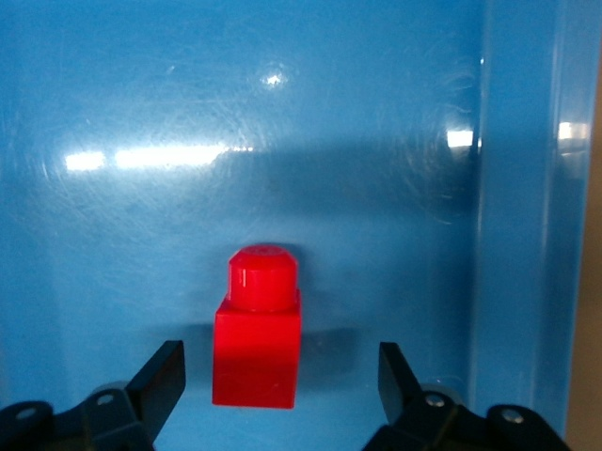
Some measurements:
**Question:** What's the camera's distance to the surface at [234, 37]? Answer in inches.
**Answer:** Around 6 in.

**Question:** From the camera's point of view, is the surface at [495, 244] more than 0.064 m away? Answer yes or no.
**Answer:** Yes

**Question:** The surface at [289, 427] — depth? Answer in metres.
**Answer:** About 0.17 m from the camera.

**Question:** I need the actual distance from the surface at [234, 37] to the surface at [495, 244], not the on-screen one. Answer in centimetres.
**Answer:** ~13 cm

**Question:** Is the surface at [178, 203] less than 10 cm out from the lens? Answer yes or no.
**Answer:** No

